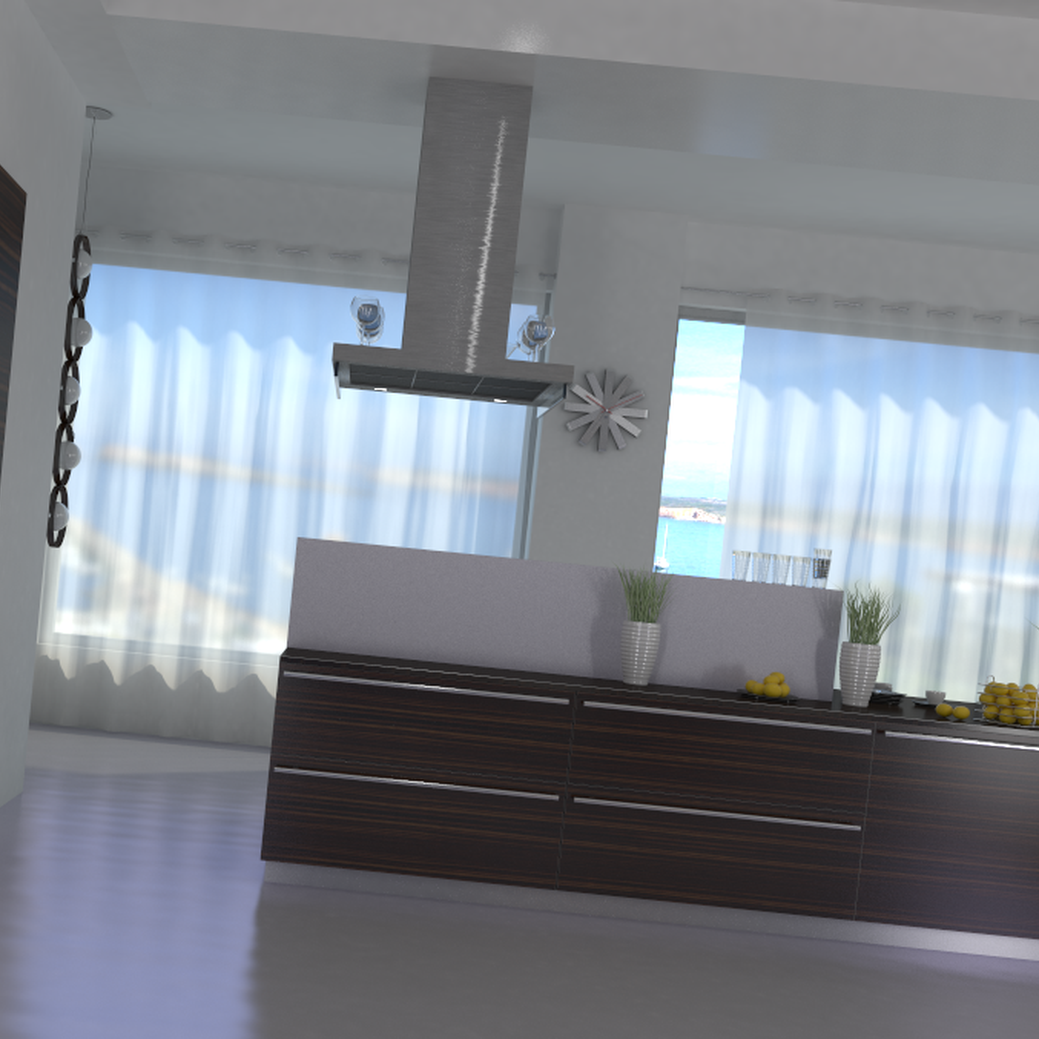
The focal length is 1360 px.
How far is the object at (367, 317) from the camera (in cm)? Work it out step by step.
Endpoints: (356, 296), (372, 342)
Real span ≈ 20.6 cm
Apparent span = √((372 - 356)² + (342 - 296)²) = 49 px
Depth = focal length × real span / apparent span = 1360 × 20.6 / 49 = 571.8 cm
